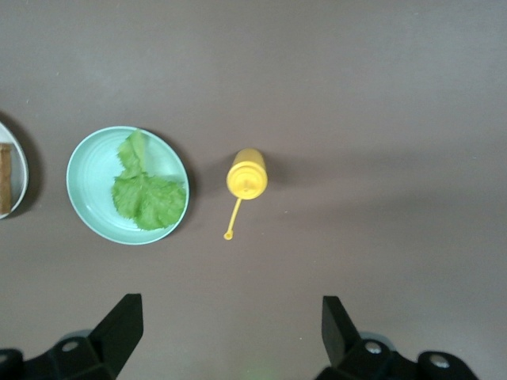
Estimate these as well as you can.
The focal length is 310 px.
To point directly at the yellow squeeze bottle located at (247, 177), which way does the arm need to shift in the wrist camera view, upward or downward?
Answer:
up
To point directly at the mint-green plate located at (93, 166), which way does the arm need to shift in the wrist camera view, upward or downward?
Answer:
up
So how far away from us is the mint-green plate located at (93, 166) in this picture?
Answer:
506 millimetres
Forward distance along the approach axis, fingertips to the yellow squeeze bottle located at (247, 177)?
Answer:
204 millimetres
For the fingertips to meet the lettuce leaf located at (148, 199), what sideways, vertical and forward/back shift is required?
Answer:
left: 164 millimetres; up: 5 millimetres; forward: 350 millimetres
